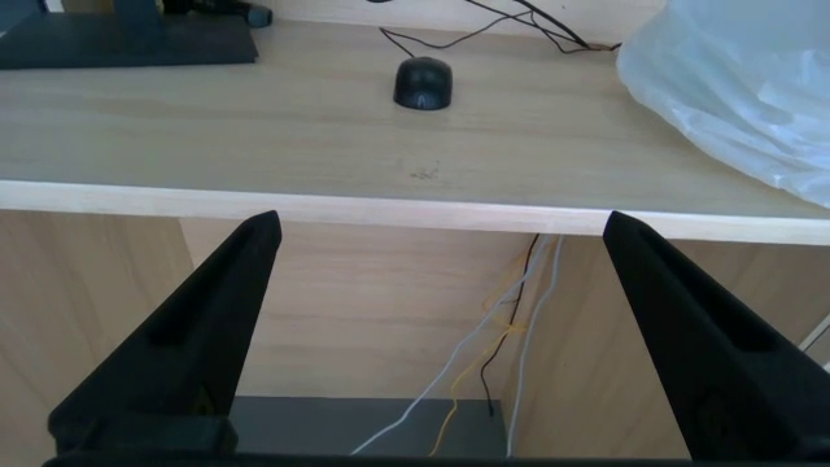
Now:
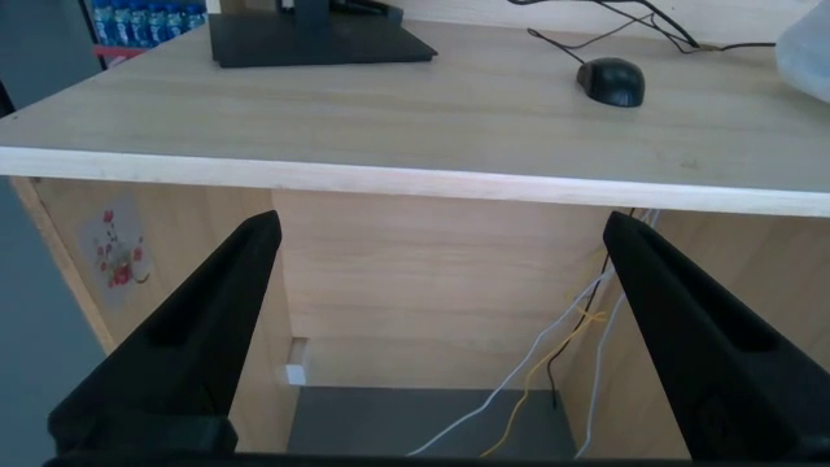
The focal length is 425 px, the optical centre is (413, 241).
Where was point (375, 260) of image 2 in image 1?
[284, 265]
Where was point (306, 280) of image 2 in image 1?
hidden
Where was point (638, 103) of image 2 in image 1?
[443, 106]
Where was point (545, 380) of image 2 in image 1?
[479, 387]
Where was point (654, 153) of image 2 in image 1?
[399, 163]
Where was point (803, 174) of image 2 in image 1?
[557, 186]
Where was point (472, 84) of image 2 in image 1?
[273, 88]
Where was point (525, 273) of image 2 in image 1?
[443, 279]
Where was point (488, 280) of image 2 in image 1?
[405, 287]
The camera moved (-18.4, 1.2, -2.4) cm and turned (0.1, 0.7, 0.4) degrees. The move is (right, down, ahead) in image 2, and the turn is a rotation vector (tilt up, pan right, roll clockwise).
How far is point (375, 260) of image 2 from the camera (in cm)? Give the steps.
Match in image 1: (284, 265)
Lens distortion: small
With the camera's turn undone = (284, 265) rotated by (-0.1, -0.7, -0.4) degrees = (278, 267)
Shift in x = 278 - 375 = -97 px
Pixels from centre = 278 - 413 = -135 px
Depth = (focal length * move right - pixels from centre * move ahead) / shift = (425 * (-18.4) - (-135) * (-2.4)) / (-97) = (-7820 - 324) / (-97) = -8144 / (-97) = 84.0 cm
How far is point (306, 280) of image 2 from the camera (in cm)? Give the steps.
Match in image 1: hidden, so can't triangulate
Depth by eye ~ 85.9 cm
